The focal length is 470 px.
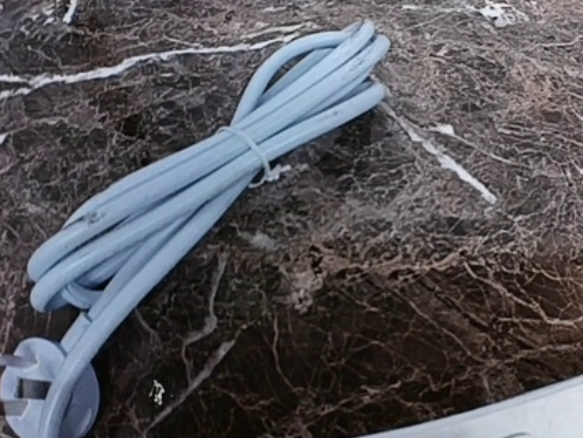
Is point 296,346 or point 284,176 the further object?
point 284,176

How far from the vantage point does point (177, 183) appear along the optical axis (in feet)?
0.489

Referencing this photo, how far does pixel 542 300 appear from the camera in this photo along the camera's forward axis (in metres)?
0.166

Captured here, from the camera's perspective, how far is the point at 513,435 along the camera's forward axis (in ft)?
0.379

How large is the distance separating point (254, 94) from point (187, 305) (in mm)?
86

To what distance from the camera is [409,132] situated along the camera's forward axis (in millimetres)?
205

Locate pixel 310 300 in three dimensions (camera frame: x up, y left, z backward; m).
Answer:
(-0.029, -0.007, -0.169)

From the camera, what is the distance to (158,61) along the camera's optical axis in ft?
0.756

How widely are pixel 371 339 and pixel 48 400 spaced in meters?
0.111

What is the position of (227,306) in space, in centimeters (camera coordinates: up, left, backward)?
(-3.2, 2.4, -16.8)

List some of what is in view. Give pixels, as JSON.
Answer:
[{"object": "coiled pale blue cable", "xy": [199, 170]}]

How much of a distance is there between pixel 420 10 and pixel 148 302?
21.5 centimetres

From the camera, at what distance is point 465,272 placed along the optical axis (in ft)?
0.568

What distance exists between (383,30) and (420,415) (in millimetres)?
193

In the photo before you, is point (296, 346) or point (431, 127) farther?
point (431, 127)

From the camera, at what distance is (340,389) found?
0.504 feet

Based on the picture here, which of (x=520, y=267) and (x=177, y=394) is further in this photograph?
(x=520, y=267)

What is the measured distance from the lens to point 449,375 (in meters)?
0.154
